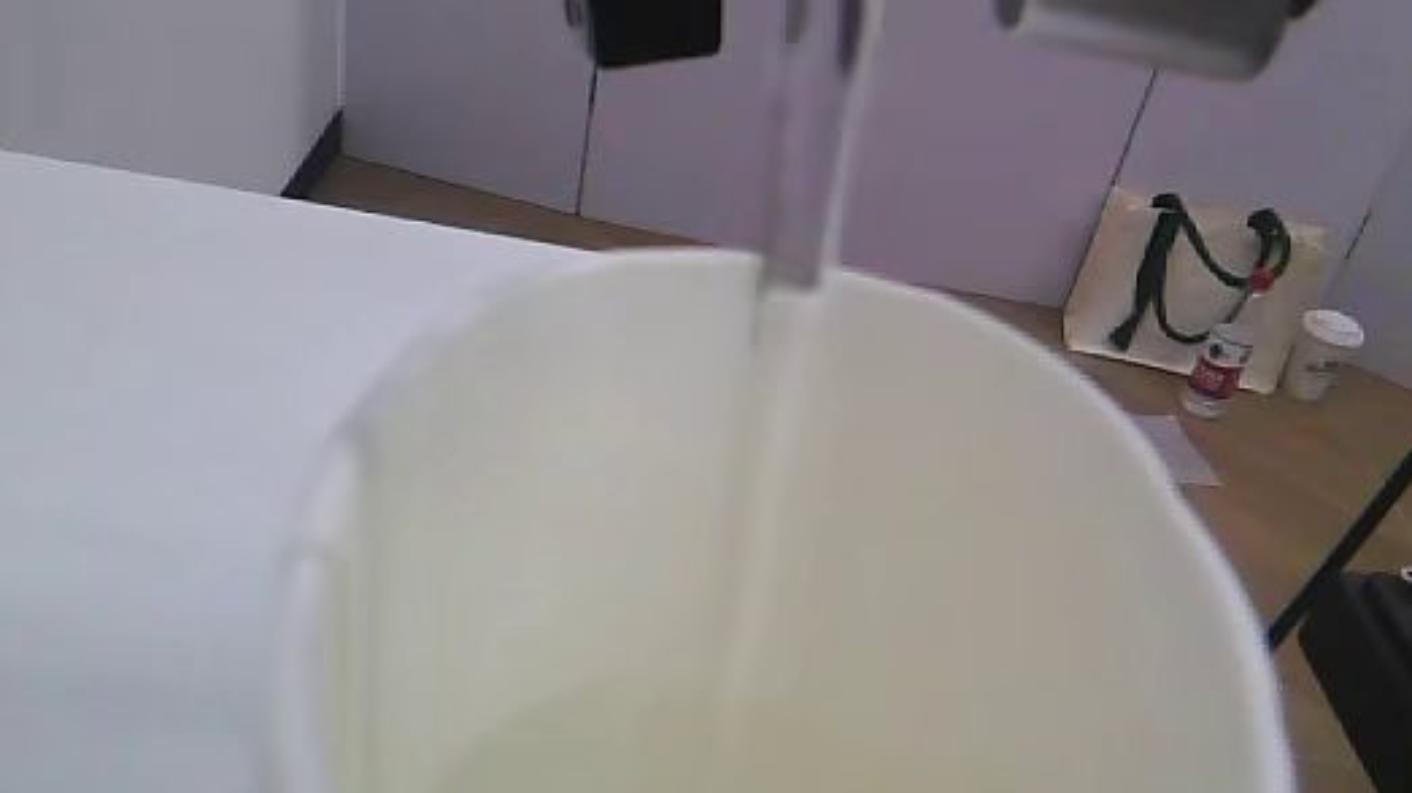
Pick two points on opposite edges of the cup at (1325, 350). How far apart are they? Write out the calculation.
Physical size: about 13.8 cm
Opposite edges: (1309, 400), (1338, 313)
Apparent size = sqrt((1338 - 1309)^2 + (400 - 313)^2) = 92 px
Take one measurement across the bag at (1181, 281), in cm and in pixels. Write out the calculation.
Physical size: about 33.4 cm
Opposite edges: (1087, 261), (1306, 309)
Apparent size = sqrt((1306 - 1087)^2 + (309 - 261)^2) = 224 px
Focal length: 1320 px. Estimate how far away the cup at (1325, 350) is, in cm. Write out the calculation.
Depth = focal length * physical size / apparent size = 1320 * 13.8 / 92 = 198.0 cm
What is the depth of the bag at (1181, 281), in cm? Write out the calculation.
Depth = focal length * physical size / apparent size = 1320 * 33.4 / 224 = 196.8 cm
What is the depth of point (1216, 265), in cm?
201.9
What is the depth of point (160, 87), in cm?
130.0
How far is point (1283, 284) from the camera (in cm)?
202.2
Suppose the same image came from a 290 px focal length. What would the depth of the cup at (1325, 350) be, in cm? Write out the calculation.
Depth = focal length * physical size / apparent size = 290 * 13.8 / 92 = 43.5 cm
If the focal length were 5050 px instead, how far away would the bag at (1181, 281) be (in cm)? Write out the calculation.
Depth = focal length * physical size / apparent size = 5050 * 33.4 / 224 = 753.0 cm
